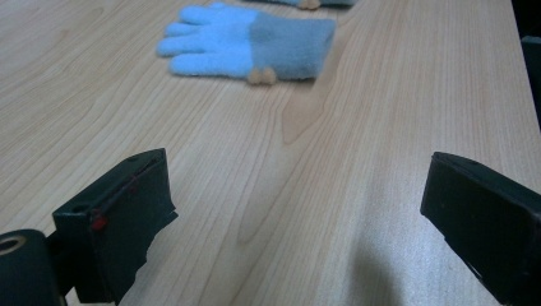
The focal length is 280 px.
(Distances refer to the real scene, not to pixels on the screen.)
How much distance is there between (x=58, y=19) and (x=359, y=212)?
0.987ft

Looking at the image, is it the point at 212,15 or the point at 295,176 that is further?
the point at 212,15

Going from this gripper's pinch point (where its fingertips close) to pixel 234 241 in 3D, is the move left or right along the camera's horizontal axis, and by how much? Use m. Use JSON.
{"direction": "left", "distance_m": 0.026}

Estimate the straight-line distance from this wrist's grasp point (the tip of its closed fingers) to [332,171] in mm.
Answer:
32

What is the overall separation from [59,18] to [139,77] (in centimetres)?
13.5

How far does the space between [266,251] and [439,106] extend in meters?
0.129

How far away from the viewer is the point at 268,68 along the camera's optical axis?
17.4 centimetres

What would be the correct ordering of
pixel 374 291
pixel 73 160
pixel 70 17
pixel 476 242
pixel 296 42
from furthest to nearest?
pixel 70 17 > pixel 296 42 > pixel 73 160 > pixel 374 291 > pixel 476 242

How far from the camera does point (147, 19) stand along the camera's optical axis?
0.239 metres

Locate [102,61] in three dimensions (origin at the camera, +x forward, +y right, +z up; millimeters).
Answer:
(205, -124, 68)

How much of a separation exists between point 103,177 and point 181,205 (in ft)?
0.203

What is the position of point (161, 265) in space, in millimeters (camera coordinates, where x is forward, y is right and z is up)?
(114, -45, -47)

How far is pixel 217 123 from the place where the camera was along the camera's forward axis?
0.161 meters

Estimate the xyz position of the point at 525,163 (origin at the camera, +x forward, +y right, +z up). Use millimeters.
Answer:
(134, 125, -5)

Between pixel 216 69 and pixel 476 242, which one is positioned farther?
pixel 216 69

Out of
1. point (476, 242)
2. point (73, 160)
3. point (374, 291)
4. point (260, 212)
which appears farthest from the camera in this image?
point (73, 160)

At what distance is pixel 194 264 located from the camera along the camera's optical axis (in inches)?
4.46

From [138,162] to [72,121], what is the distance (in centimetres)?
12.3

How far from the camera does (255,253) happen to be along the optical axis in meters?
0.115

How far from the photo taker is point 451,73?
177 mm

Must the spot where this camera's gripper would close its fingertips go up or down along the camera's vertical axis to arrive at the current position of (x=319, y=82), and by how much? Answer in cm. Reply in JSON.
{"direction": "up", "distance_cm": 5.2}

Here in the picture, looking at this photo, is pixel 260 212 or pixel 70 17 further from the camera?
pixel 70 17

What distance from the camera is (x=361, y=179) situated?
0.437 ft

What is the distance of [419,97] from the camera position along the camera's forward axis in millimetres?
165

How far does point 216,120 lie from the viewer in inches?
6.37

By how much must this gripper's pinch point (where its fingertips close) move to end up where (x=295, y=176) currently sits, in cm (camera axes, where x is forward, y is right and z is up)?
(2.4, 0.2, -0.5)

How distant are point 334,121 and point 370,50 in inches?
3.02
